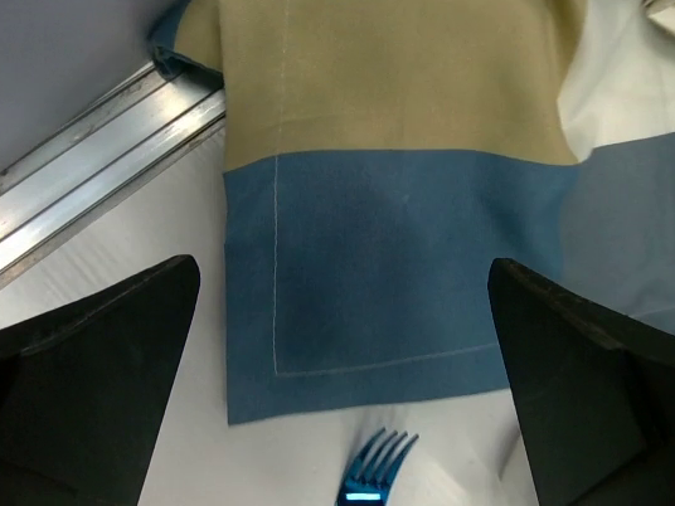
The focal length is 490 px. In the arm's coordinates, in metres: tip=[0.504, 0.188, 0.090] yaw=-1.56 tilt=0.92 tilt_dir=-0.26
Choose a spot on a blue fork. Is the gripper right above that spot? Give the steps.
Blue fork: pixel (370, 475)
Where the gripper would land: (306, 253)
Offset right in the image ≈ 0.033 m
Offset up in the image ≈ -0.103 m
Image right, in the arm's axes = (cos(yaw), sin(yaw)) = (cos(-1.56), sin(-1.56)) = (0.011, -1.000)
Image up, in the arm's axes = (-sin(yaw), cos(yaw)) = (1.000, 0.011)
Move = offset right × image right + offset up × image up = 0.033 × (0.011, -1.000) + (-0.103) × (1.000, 0.011) = (-0.103, -0.034) m
New position = tip + move = (0.504, 0.188) + (-0.103, -0.034) = (0.401, 0.154) m
Distance to move = √((-0.103)² + (-0.034)²) = 0.108 m
Lined up (within 0.02 m)? 0.108 ≥ 0.02, so no
